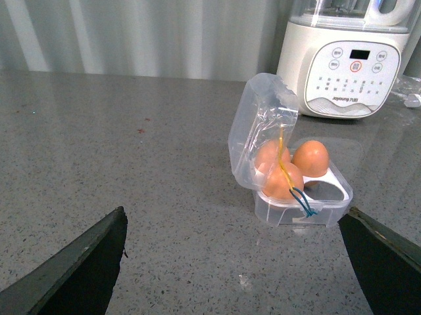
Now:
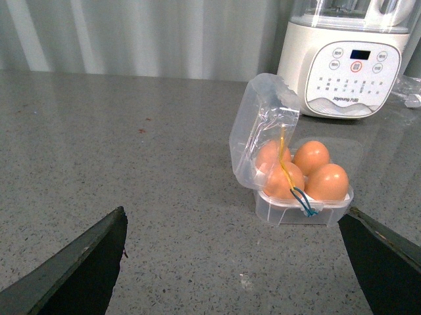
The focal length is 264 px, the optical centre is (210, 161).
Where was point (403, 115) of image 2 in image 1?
[403, 115]
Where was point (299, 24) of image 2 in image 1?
[299, 24]
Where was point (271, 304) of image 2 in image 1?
[270, 306]
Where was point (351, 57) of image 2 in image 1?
[351, 57]
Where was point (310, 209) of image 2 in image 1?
[310, 209]
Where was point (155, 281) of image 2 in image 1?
[154, 282]
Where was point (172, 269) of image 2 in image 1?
[171, 270]
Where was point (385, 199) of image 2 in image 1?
[385, 199]
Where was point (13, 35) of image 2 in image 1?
[12, 35]
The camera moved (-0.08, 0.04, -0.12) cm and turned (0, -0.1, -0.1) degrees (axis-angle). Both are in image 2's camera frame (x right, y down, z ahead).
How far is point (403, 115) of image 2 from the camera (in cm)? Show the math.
Same point in image 1: (403, 115)
Lens distortion: small
With the camera's turn undone = (403, 115) rotated by (0, 0.1, 0.1) degrees = (404, 115)
Parallax in x = 404 − 403 = 1 px, too small to triangulate
Depth by eye ≈ 58.5 cm
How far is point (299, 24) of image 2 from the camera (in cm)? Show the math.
Same point in image 1: (299, 24)
Lens distortion: small
With the camera's turn undone = (299, 24) rotated by (0, 0.1, 0.1) degrees = (300, 24)
Parallax in x = 300 − 299 = 1 px, too small to triangulate
Depth by eye ≈ 47.5 cm
